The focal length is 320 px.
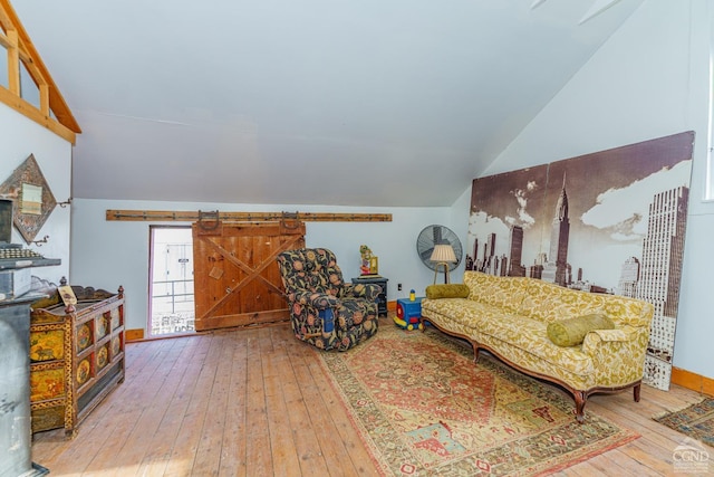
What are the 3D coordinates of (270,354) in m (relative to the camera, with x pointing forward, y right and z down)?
(3.60, -0.98, 1.31)

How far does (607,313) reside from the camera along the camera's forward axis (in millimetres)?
2814

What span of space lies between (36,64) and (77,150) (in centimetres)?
102

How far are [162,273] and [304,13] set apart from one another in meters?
3.80

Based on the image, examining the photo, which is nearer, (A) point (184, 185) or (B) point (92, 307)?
(B) point (92, 307)

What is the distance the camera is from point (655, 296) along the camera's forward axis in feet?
9.51

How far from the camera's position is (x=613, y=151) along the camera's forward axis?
129 inches

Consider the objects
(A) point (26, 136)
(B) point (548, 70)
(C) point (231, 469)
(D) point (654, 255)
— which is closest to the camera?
(C) point (231, 469)

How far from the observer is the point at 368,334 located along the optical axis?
13.1 ft

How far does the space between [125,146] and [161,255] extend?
168 centimetres

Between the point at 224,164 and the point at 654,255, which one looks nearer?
the point at 654,255

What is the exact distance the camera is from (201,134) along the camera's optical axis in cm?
334

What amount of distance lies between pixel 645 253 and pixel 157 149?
4.99m

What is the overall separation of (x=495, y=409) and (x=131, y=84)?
4.04 m

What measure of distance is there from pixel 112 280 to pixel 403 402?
3920 millimetres

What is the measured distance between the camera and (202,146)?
3.50m

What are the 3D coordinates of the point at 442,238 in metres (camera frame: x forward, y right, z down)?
(5.25, 1.41, 0.00)

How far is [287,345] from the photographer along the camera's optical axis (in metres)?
3.86

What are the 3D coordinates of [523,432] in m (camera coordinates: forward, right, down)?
(2.23, 1.17, 1.36)

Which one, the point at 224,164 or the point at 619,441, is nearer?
the point at 619,441

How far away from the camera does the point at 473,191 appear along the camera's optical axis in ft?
16.4

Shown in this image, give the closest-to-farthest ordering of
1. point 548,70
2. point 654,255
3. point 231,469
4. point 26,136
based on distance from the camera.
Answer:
point 231,469
point 26,136
point 654,255
point 548,70

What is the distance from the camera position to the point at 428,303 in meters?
4.11
